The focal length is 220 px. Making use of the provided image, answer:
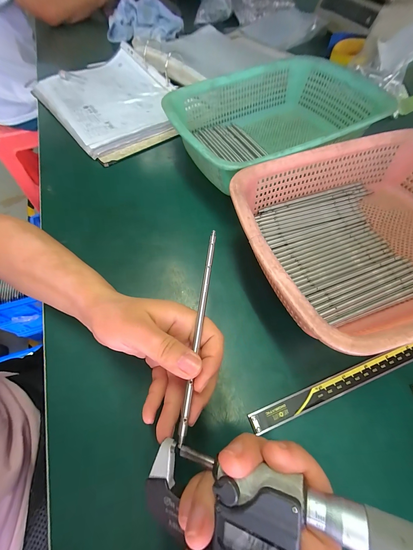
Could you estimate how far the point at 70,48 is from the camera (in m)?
0.65

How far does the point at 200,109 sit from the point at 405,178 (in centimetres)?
34.0

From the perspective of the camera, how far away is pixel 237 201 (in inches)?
9.15

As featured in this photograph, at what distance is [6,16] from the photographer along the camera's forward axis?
60.2 cm

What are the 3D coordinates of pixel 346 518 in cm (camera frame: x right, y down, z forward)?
(6.3, 11.0, 10.1)

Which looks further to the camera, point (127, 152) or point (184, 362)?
point (127, 152)

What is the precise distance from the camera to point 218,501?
117 mm

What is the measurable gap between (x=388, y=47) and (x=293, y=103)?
0.24m

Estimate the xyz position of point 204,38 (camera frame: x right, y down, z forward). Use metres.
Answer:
(-0.004, -0.621, 0.585)

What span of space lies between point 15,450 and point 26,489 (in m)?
0.04

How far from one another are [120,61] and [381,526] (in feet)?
2.51

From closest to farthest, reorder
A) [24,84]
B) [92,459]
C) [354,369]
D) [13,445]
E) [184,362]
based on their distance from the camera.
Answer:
1. [184,362]
2. [92,459]
3. [354,369]
4. [13,445]
5. [24,84]

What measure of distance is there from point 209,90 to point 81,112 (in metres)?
0.24

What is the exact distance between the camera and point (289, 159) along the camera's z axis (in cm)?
26.7

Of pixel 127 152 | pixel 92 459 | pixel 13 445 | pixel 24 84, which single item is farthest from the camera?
pixel 24 84

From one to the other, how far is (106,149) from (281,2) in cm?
76.8

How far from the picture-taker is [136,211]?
0.33m

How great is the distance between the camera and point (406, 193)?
0.32m

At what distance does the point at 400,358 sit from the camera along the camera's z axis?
0.21 m

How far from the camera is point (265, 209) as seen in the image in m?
0.30

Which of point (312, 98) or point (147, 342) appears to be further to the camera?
point (312, 98)

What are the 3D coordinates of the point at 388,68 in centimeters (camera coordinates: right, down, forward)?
(34.9, -39.5, 42.7)
